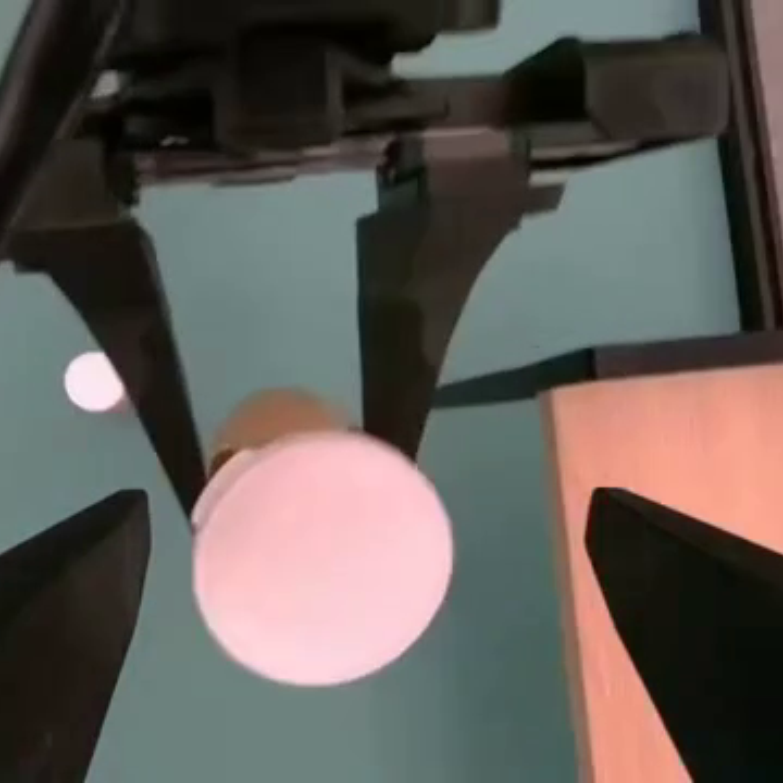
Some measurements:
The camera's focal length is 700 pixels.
> The white cap at (322, 523) less wide than 2.1cm? True or false?
false
> the depth at the white cap at (322, 523)? Round it.
12cm
